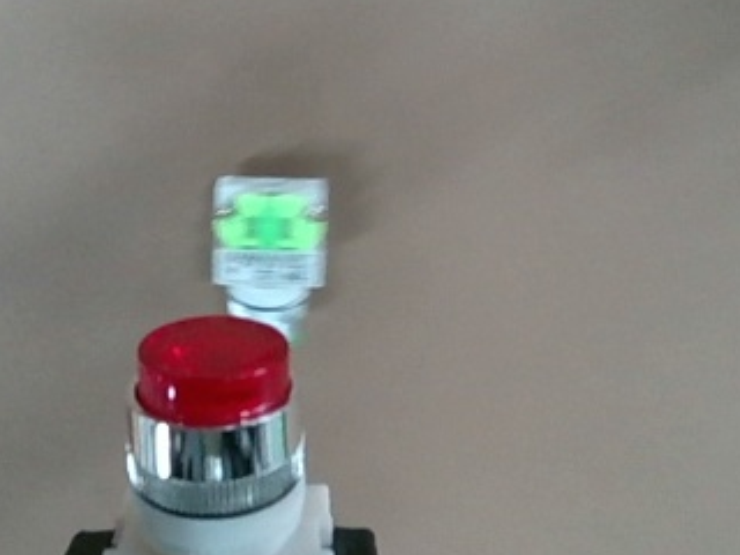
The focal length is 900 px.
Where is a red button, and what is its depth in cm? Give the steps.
Position in the image: (213, 371)
Edge pixels: (139, 372), (287, 372)
Span in pixels = 287 - 139 = 148 px
True span ≈ 2.2 cm
Distance from the camera = focal length * true span / span in pixels = 900 * 2.2 / 148 = 13.4 cm
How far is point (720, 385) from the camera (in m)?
0.37
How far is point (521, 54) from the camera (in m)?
0.32
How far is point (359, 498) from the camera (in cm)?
40.0
